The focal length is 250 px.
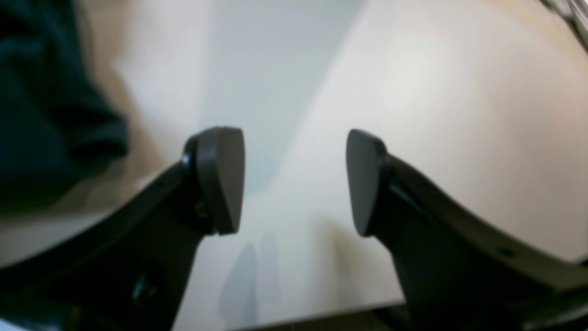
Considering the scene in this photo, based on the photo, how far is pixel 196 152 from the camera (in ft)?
0.267

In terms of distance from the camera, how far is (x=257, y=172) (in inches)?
7.98

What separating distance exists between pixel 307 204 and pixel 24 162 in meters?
0.183

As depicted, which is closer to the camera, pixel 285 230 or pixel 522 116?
pixel 285 230

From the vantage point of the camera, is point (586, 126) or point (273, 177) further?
point (586, 126)

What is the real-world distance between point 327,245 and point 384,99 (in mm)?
151

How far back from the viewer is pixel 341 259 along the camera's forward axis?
0.218m

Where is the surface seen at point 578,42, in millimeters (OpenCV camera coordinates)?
(422, -184, 364)

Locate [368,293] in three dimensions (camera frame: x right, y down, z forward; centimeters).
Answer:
(6.5, 11.3, 22.2)

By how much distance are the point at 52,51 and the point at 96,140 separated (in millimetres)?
63

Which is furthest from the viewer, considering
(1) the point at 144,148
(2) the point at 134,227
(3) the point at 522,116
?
(3) the point at 522,116

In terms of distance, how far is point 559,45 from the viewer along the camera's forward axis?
348mm

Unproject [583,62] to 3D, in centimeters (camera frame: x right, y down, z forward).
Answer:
(42.9, -15.4, 36.4)

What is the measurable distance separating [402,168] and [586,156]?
1.523ft

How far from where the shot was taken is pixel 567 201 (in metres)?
0.328

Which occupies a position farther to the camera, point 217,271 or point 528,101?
point 528,101

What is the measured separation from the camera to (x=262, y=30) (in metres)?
0.217

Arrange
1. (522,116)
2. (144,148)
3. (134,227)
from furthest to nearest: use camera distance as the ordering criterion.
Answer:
1. (522,116)
2. (144,148)
3. (134,227)

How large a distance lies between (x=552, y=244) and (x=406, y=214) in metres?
0.382

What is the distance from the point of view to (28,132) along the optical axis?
0.140m

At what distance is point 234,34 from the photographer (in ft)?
0.683

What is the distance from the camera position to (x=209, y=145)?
8.1 centimetres

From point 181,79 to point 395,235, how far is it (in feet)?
0.604
